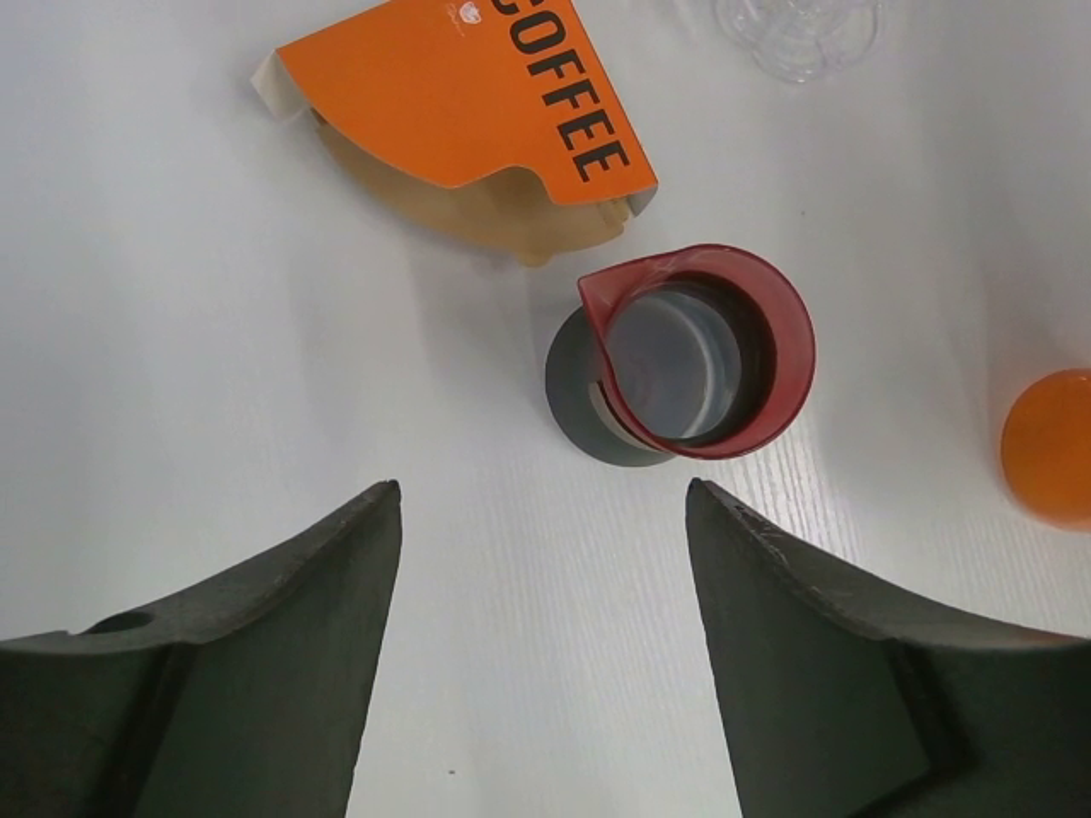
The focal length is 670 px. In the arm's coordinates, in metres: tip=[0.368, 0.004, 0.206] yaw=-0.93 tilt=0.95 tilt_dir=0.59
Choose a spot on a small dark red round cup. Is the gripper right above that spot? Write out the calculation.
Small dark red round cup: at (744, 322)
Spot straight below the gripper: (521, 473)
Gap right in the picture ≈ 0.083 m
Gap up in the picture ≈ 0.059 m
Picture right, in the arm's axes = (cos(yaw), sin(yaw)) = (cos(-0.93), sin(-0.93)) = (0.598, -0.802)
Picture up, in the arm's axes = (-sin(yaw), cos(yaw)) = (0.802, 0.598)
Move = gap right × picture right + gap up × picture up = 0.083 × (0.598, -0.802) + 0.059 × (0.802, 0.598) = (0.097, -0.031) m
Goal = tip + move = (0.368, 0.004) + (0.097, -0.031) = (0.465, -0.027) m
Distance to move = √(0.097² + (-0.031)²) = 0.102 m
Lined up (within 0.02 m)? 0.102 ≥ 0.02, so no
